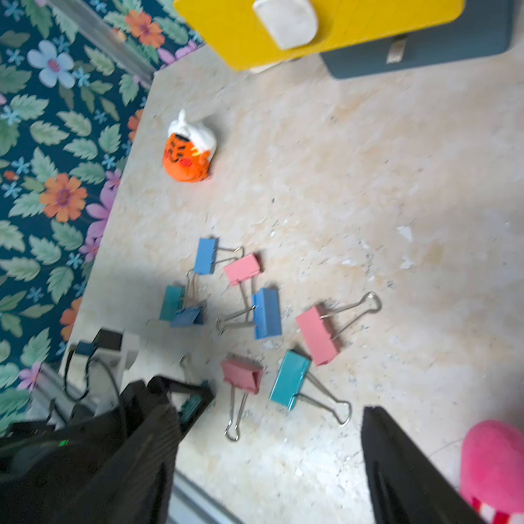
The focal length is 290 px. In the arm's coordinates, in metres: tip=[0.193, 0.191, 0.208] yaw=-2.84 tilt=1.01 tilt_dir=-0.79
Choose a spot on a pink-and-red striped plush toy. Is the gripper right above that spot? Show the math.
Pink-and-red striped plush toy: pixel (511, 488)
Spot straight below the gripper: (409, 398)
Error right in the picture ≈ 0.057 m
Error up in the picture ≈ -0.035 m
Picture right, in the arm's axes = (cos(yaw), sin(yaw)) = (cos(-2.84), sin(-2.84)) = (-0.955, -0.297)
Picture up, in the arm's axes = (-sin(yaw), cos(yaw)) = (0.297, -0.955)
Move = error right × picture right + error up × picture up = 0.057 × (-0.955, -0.297) + (-0.035) × (0.297, -0.955) = (-0.065, 0.016) m
New position = tip + move = (0.193, 0.191) + (-0.065, 0.016) = (0.128, 0.207) m
Distance to move = √((-0.065)² + 0.016²) = 0.067 m
Lined up (within 0.02 m)? 0.067 ≥ 0.02, so no
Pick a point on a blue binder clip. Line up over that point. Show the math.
Blue binder clip: pixel (267, 302)
Spot straight below the gripper: (409, 398)
Error right in the picture ≈ -0.131 m
Error up in the picture ≈ 0.091 m
Picture right, in the arm's axes = (cos(yaw), sin(yaw)) = (cos(-2.84), sin(-2.84)) = (-0.955, -0.297)
Picture up, in the arm's axes = (-sin(yaw), cos(yaw)) = (0.297, -0.955)
Move = error right × picture right + error up × picture up = -0.131 × (-0.955, -0.297) + 0.091 × (0.297, -0.955) = (0.152, -0.048) m
New position = tip + move = (0.193, 0.191) + (0.152, -0.048) = (0.345, 0.143) m
Distance to move = √(0.152² + (-0.048)²) = 0.159 m
Lined up before moving (within 0.02 m)? 0.159 ≥ 0.02, so no
